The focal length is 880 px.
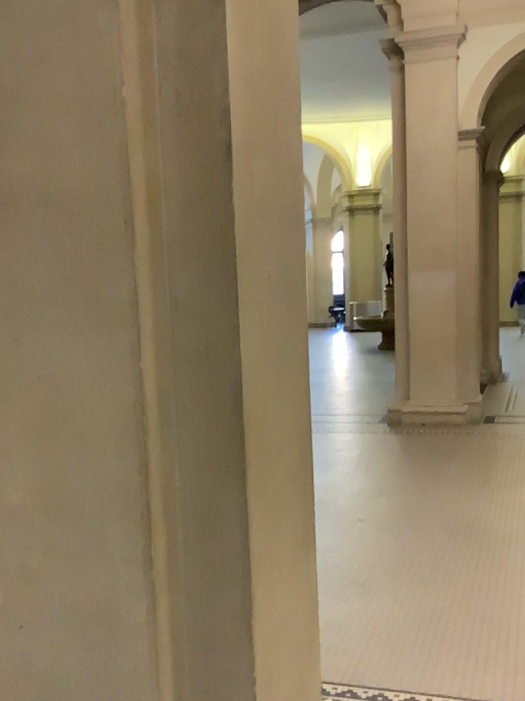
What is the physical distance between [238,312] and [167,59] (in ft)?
2.00

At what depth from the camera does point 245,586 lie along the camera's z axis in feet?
7.10

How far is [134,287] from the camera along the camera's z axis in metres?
2.01

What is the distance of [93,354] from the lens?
197 cm

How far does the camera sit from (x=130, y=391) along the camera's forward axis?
6.54 feet

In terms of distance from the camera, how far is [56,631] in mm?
2071

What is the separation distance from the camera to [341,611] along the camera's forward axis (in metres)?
4.24

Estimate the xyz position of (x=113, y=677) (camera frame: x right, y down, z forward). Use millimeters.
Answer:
(-353, 776, 2035)

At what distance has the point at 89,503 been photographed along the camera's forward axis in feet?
6.57

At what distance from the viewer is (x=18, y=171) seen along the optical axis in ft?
6.51

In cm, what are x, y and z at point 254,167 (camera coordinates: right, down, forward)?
(-2, -47, 229)

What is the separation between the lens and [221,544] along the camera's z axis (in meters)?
2.10

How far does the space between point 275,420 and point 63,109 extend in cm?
96

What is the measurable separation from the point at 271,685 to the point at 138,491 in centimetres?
72

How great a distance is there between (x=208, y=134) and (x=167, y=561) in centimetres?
101

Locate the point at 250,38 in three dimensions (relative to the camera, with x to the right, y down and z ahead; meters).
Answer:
(-0.03, -0.78, 2.25)
